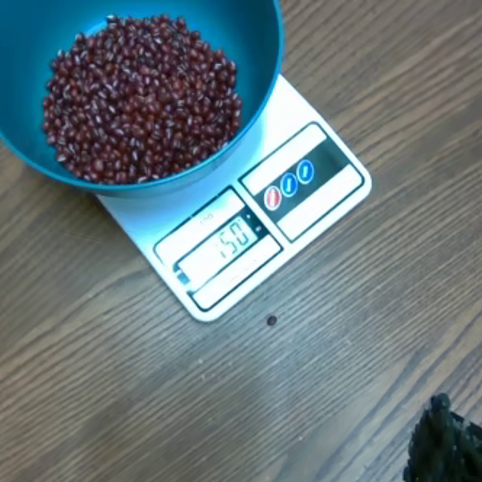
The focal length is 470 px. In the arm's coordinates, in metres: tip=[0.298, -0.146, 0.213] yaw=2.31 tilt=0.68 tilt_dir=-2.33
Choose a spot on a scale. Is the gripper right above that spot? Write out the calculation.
Scale: pixel (218, 233)
Spot straight below the gripper: (215, 390)
Offset right in the image ~ 0.003 m
Offset up in the image ~ 0.100 m
Image right, in the arm's axes = (cos(yaw), sin(yaw)) = (cos(2.31), sin(2.31)) = (-0.674, 0.739)
Image up, in the arm's axes = (-sin(yaw), cos(yaw)) = (-0.739, -0.674)
Move = offset right * image right + offset up * image up = 0.003 * (-0.674, 0.739) + 0.100 * (-0.739, -0.674) = (-0.076, -0.065) m
Target = tip + move = (0.298, -0.146) + (-0.076, -0.065) = (0.222, -0.211) m
Length of the move = sqrt((-0.076)**2 + (-0.065)**2) = 0.100 m
Lined up (within 0.02 m)? 0.100 >= 0.02, so no
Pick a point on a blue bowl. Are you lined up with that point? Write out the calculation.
Blue bowl: pixel (28, 28)
Spot straight below the gripper: (215, 390)
Offset right in the image ~ -0.113 m
Offset up in the image ~ 0.216 m
Image right, in the arm's axes = (cos(yaw), sin(yaw)) = (cos(2.31), sin(2.31)) = (-0.674, 0.739)
Image up, in the arm's axes = (-sin(yaw), cos(yaw)) = (-0.739, -0.674)
Move = offset right * image right + offset up * image up = -0.113 * (-0.674, 0.739) + 0.216 * (-0.739, -0.674) = (-0.083, -0.229) m
Target = tip + move = (0.298, -0.146) + (-0.083, -0.229) = (0.215, -0.375) m
Length of the move = sqrt((-0.083)**2 + (-0.229)**2) = 0.244 m
Lined up (within 0.02 m)? 0.244 >= 0.02, so no
